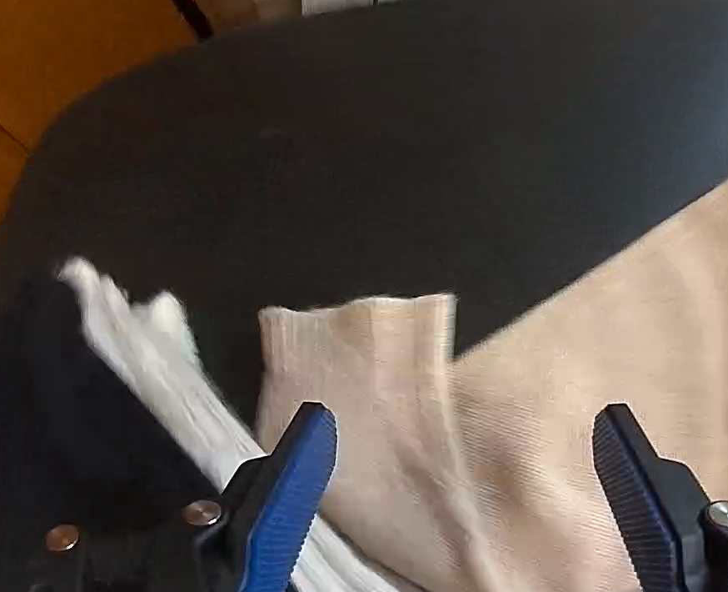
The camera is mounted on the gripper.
In camera coordinates, the spot at (366, 370) has a depth of nineteen centimetres.
Of the spot at (391, 529) and the spot at (127, 350), the one nearer the lens is the spot at (391, 529).
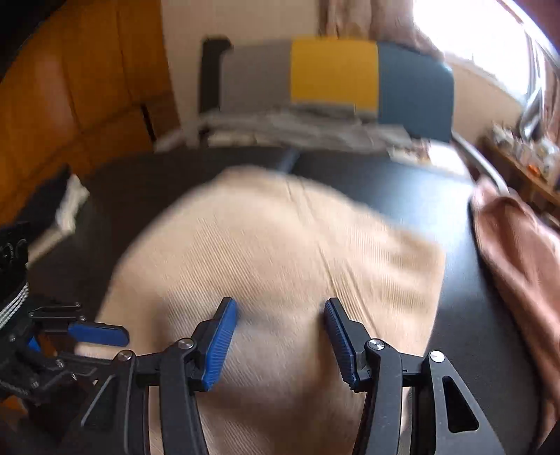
In camera coordinates, the spot at (251, 343) has a depth of eleven centimetres.
Of the spot at (182, 156) and the spot at (289, 138), the one nearer the lens is the spot at (182, 156).
